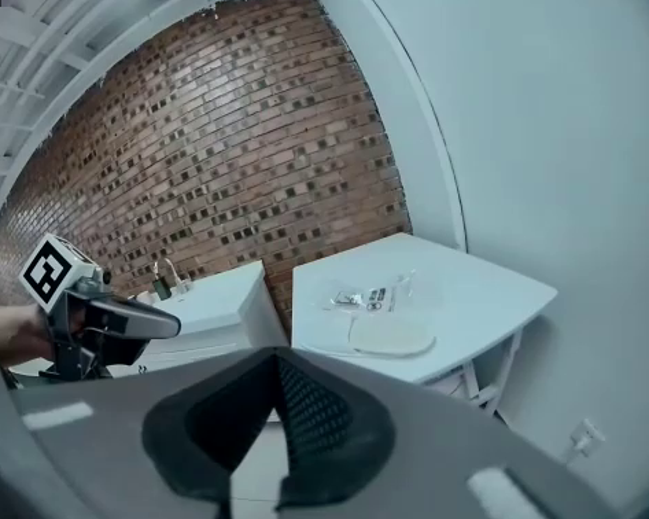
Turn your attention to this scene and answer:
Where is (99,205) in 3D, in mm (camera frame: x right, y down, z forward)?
(-1513, -360, 874)

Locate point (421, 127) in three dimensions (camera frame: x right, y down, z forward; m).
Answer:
(0.393, -0.494, 0.699)

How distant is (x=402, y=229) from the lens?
3.770 ft

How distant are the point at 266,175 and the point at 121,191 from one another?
0.98 m

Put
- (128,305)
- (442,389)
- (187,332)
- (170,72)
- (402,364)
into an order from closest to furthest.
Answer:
(128,305)
(402,364)
(442,389)
(187,332)
(170,72)

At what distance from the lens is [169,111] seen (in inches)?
31.51

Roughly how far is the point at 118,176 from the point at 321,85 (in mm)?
1356

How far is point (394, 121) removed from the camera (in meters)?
0.86

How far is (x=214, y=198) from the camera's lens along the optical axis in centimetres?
98.3

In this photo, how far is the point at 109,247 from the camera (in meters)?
0.97

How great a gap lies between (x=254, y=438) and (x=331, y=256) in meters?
1.01

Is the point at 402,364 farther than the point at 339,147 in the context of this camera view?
No

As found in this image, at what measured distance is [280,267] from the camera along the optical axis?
1.13 meters

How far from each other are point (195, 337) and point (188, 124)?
110.0cm

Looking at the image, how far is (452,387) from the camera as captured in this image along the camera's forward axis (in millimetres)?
447

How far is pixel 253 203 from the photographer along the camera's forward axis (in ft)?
3.34

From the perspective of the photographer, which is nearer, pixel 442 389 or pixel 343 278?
pixel 442 389

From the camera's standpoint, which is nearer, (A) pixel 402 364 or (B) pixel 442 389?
(A) pixel 402 364

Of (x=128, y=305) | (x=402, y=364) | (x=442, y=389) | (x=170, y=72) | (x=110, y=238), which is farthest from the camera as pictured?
(x=110, y=238)

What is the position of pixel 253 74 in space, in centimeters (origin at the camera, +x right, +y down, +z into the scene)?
(-33.4, -98.4, 81.8)

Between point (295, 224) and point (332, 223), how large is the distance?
0.20 m

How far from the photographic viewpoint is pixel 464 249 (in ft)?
2.43

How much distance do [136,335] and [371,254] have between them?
0.89m
